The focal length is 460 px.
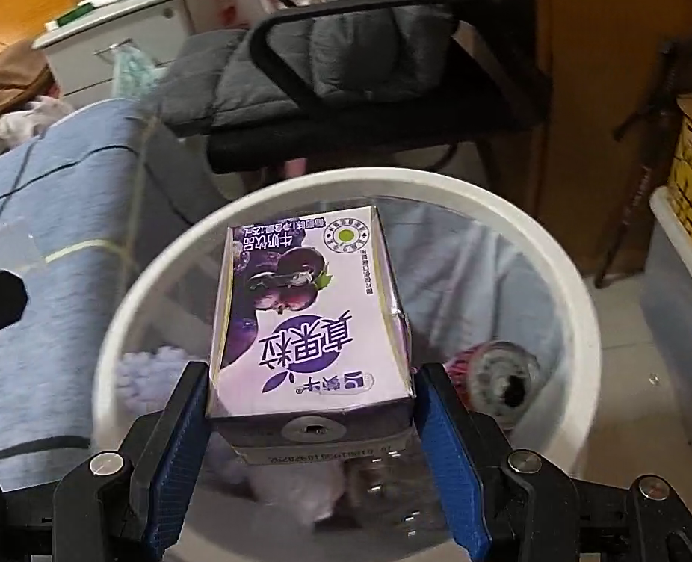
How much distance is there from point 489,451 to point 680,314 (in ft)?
2.443

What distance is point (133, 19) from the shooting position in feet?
2.589

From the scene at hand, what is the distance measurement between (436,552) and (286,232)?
11.8cm

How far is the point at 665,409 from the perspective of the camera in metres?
0.621

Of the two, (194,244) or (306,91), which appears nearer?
(194,244)

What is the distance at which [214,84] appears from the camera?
60.8 cm

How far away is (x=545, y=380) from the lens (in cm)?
21.2

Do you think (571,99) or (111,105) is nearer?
(111,105)

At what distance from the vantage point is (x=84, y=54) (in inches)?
32.66

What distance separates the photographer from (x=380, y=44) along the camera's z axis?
20.00 inches

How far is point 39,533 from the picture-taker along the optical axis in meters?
0.060

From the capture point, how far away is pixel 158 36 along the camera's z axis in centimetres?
82.2

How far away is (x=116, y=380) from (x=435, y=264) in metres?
0.202

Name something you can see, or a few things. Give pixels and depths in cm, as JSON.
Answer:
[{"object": "crushed can", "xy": [498, 374], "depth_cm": 22.6}, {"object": "purple milk carton", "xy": [311, 326], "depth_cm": 12.0}]

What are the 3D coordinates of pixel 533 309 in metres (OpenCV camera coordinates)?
(0.102, 0.016, 0.237)

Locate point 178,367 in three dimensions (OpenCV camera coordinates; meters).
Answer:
(-0.077, 0.041, 0.201)

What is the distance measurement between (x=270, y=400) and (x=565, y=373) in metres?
0.136

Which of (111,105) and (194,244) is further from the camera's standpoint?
(111,105)
